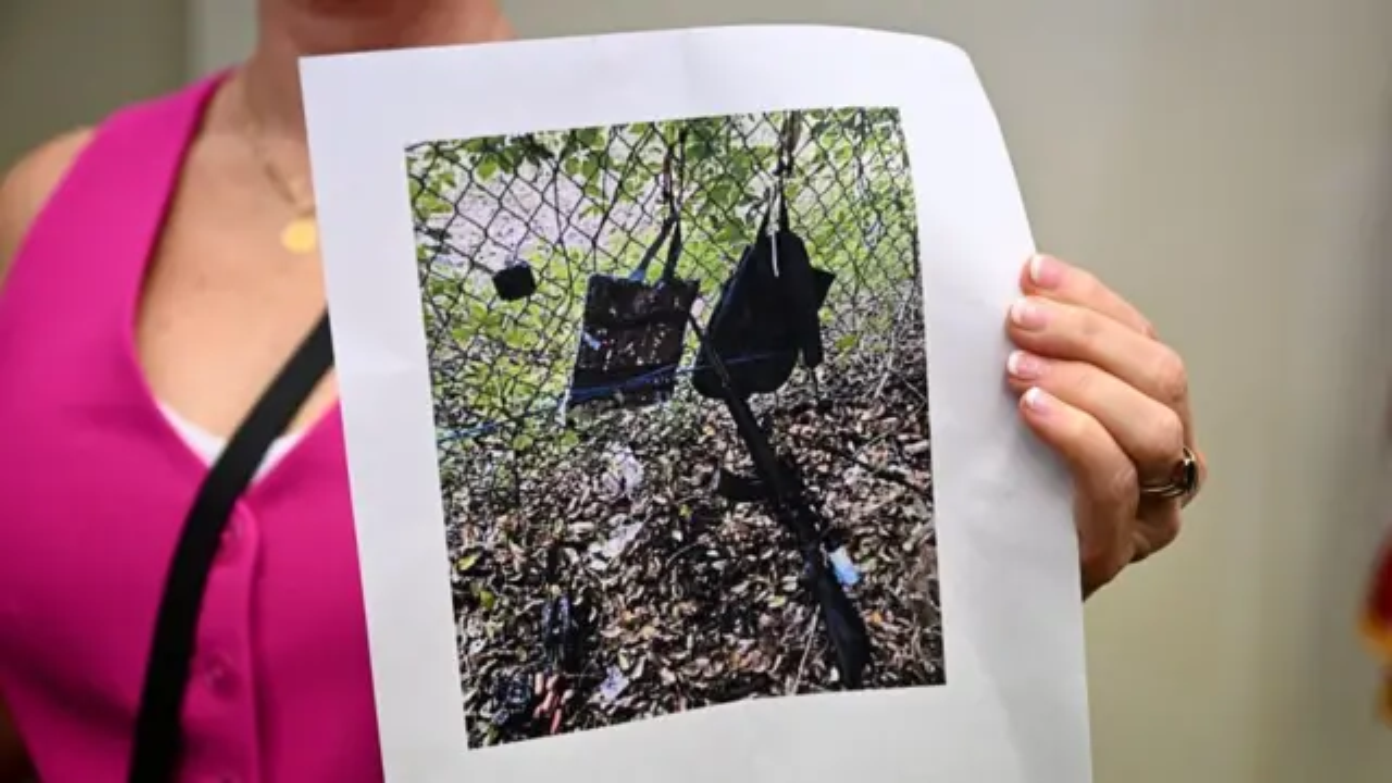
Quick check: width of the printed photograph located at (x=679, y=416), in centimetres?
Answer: 14.7 centimetres
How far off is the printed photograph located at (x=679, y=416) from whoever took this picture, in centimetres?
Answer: 65.6 centimetres
